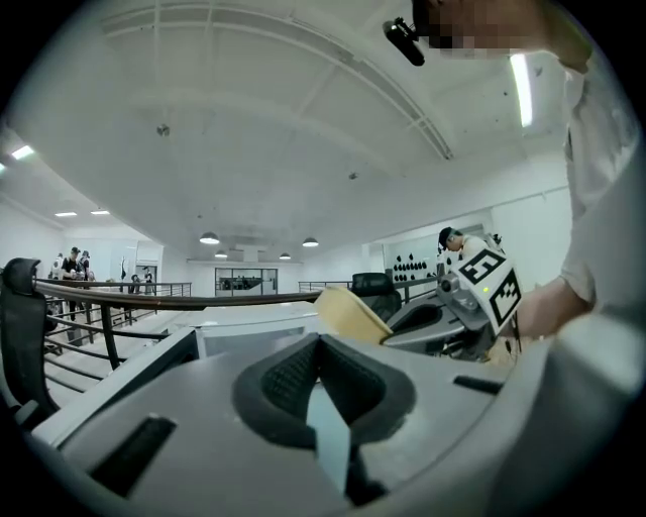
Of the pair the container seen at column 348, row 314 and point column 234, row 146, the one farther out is point column 234, row 146.
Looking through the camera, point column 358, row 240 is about 435 cm away.
